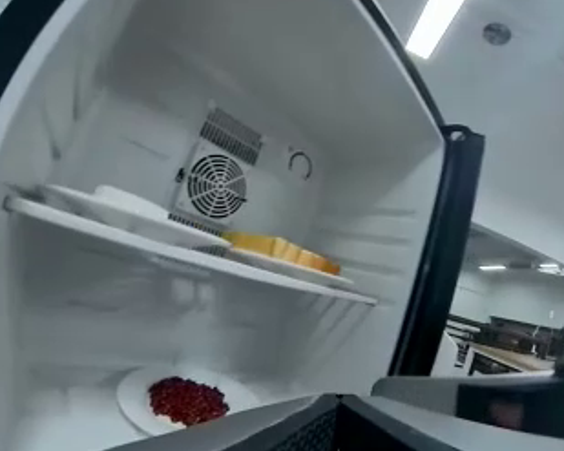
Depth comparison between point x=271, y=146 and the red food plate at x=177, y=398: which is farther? point x=271, y=146
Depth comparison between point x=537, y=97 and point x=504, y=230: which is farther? point x=504, y=230
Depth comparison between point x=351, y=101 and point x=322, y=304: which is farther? point x=322, y=304
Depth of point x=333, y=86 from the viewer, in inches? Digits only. 12.2
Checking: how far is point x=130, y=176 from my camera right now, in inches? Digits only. 11.9
